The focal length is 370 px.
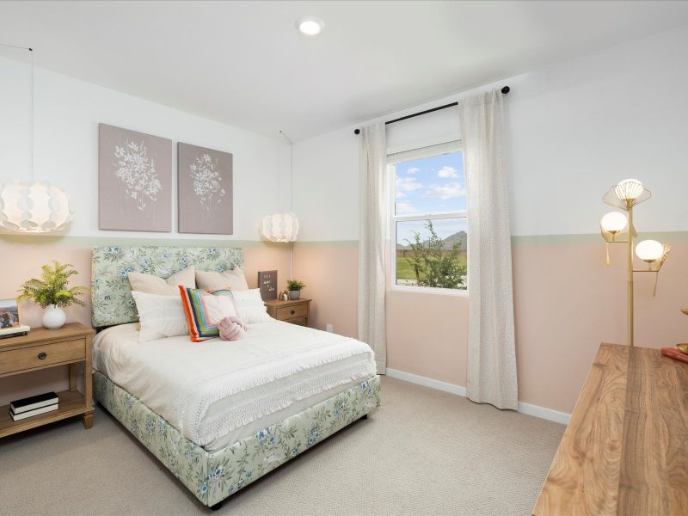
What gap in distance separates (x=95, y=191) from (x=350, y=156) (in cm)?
238

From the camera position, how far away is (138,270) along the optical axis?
3.17 m

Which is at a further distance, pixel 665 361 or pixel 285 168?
pixel 285 168

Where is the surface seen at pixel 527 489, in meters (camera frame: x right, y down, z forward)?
(0.97, 1.23, 1.96)

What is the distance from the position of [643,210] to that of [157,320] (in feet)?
11.2

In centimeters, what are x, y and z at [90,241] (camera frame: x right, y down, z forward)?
(-207, -14, 301)

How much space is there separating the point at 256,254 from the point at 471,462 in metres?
2.96

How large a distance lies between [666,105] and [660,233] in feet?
2.64

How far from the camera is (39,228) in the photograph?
2.56 m

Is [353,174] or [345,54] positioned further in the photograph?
[353,174]

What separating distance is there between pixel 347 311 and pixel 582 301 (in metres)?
2.21

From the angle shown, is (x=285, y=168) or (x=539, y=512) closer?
(x=539, y=512)

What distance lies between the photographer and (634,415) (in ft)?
3.69

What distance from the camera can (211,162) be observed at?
148 inches

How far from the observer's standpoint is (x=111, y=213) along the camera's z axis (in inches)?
122

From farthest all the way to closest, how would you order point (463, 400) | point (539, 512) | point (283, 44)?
point (463, 400) > point (283, 44) > point (539, 512)

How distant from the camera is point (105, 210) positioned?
3053mm

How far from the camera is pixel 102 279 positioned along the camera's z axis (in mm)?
2967

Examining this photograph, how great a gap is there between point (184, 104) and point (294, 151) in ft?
4.68

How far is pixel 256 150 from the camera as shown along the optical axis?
166 inches

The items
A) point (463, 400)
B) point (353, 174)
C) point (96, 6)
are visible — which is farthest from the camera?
point (353, 174)

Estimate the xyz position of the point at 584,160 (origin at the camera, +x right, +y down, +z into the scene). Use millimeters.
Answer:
(1695, -688, 2598)

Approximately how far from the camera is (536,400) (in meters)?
2.81
